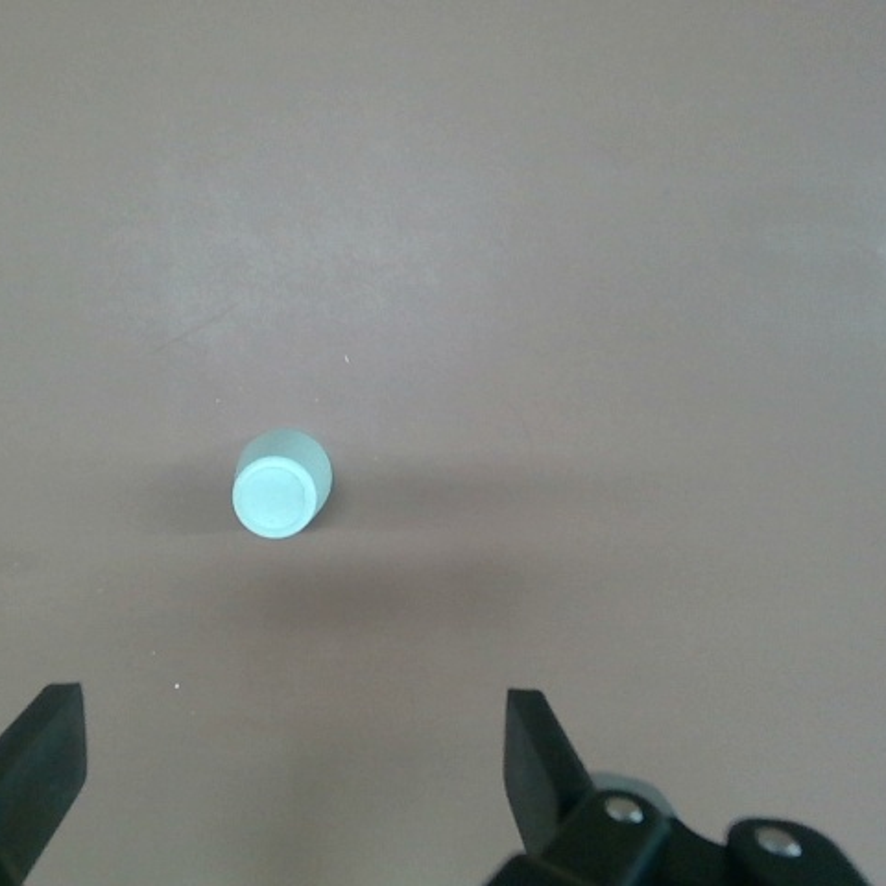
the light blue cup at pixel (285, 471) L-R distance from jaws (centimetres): left by 3
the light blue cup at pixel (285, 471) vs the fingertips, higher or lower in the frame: higher
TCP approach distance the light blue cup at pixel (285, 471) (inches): 12
